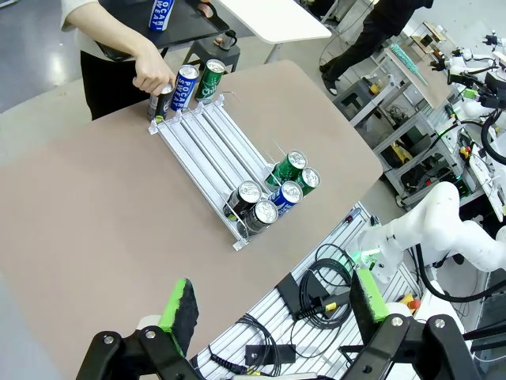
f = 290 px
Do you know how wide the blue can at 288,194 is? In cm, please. Somewhere near 4.7 centimeters.
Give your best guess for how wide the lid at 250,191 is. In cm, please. It's about 4.9 centimeters across.
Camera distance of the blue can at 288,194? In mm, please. Close to 604 millimeters.
